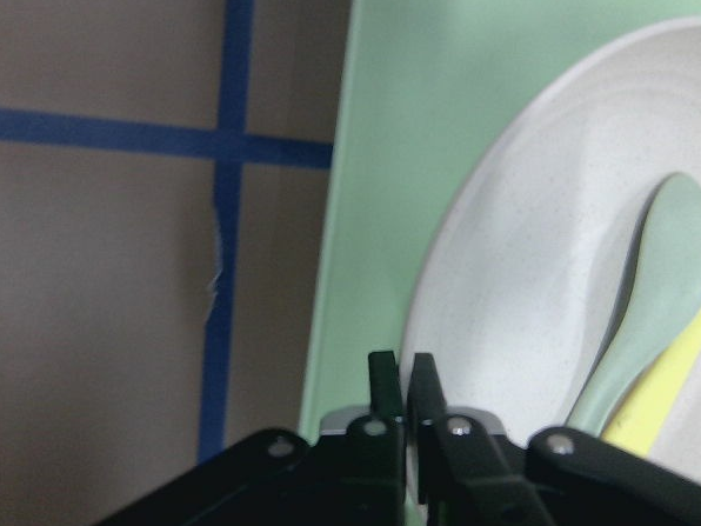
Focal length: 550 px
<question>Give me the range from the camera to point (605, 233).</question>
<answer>Approximately 21 cm.</answer>
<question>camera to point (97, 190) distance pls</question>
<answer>That's 19 cm.</answer>
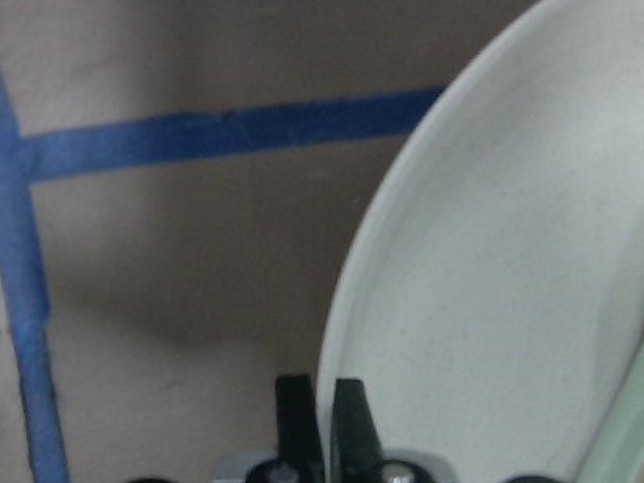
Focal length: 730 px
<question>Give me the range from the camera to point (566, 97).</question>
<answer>Approximately 16 cm.</answer>
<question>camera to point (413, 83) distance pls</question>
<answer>That's 17 cm.</answer>
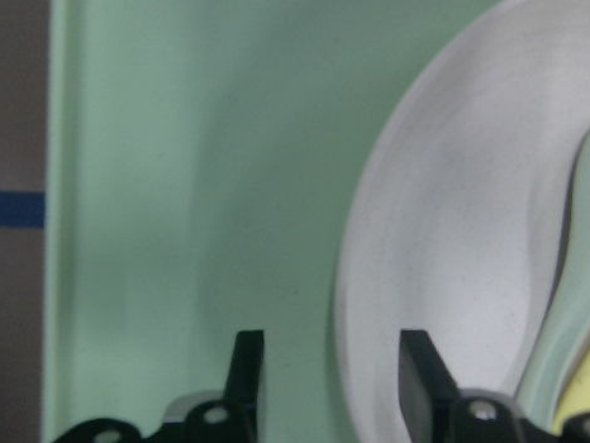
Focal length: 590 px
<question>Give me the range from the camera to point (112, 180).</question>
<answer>Approximately 18 cm.</answer>
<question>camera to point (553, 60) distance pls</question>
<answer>That's 20 cm.</answer>
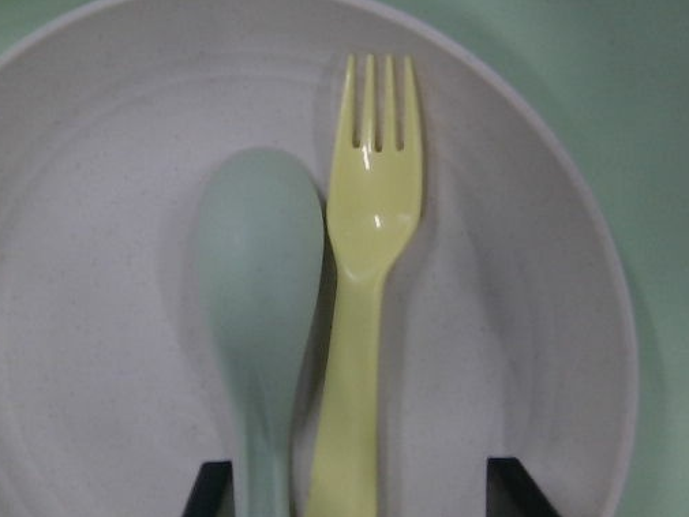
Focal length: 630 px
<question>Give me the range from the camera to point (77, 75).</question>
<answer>Approximately 16 cm.</answer>
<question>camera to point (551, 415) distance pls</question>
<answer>That's 17 cm.</answer>
